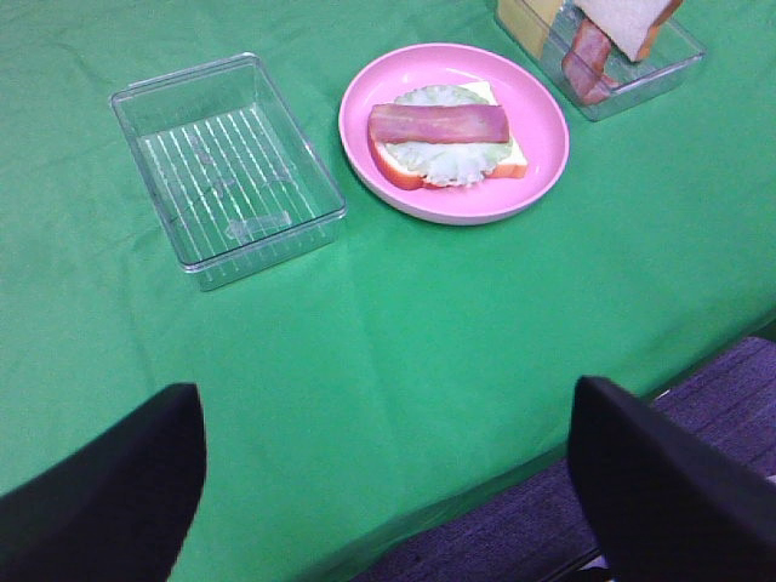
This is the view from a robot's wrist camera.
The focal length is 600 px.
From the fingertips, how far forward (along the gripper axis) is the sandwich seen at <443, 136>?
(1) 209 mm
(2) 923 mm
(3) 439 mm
3
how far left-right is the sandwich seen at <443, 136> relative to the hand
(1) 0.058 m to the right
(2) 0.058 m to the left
1
